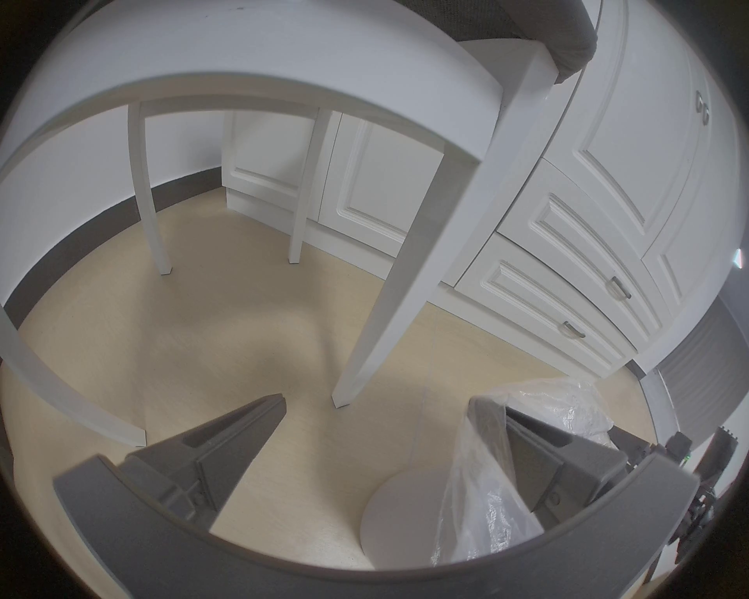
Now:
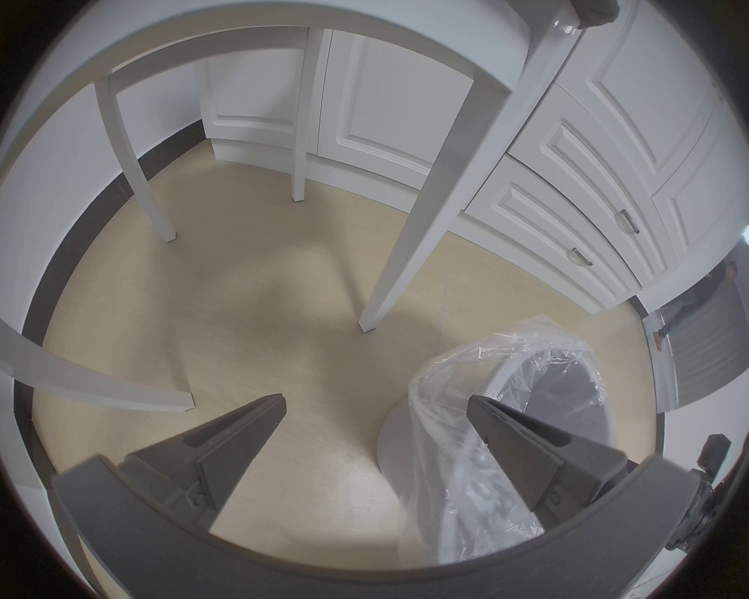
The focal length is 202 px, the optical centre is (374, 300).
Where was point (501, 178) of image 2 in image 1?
[490, 255]
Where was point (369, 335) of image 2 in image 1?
[341, 411]
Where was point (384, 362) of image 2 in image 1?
[354, 443]
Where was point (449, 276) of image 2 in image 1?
[435, 353]
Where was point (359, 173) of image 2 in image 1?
[354, 244]
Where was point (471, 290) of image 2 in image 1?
[457, 368]
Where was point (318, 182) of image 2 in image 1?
[314, 247]
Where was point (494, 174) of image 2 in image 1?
[483, 252]
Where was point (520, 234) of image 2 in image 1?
[510, 311]
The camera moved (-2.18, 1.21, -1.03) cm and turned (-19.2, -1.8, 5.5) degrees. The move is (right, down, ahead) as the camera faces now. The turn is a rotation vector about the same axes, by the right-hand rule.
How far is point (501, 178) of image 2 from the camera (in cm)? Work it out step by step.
Same point in image 1: (490, 255)
Lens distortion: too large to triangulate
Estimated depth ≈ 36.5 cm
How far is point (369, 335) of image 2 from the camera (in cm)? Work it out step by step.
Same point in image 1: (341, 411)
Lens distortion: too large to triangulate
Estimated depth ≈ 35.6 cm
